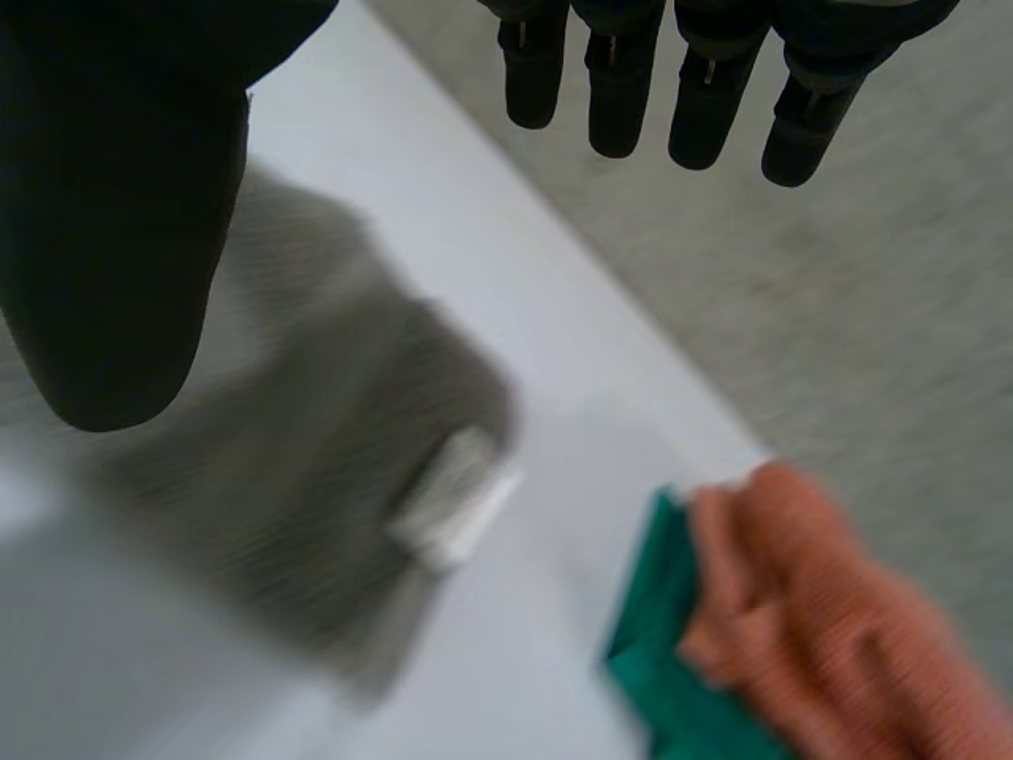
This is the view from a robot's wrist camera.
Input: How much jaw opening does the small white label require (inches)?
Output: 1.6 inches.
Input: depth from camera for the teal cloth
I need it in inches.
Output: 11.2 inches.
Input: The teal cloth at (665, 634) is how far from the small white label at (456, 499) (inches)?
Output: 4.5 inches.
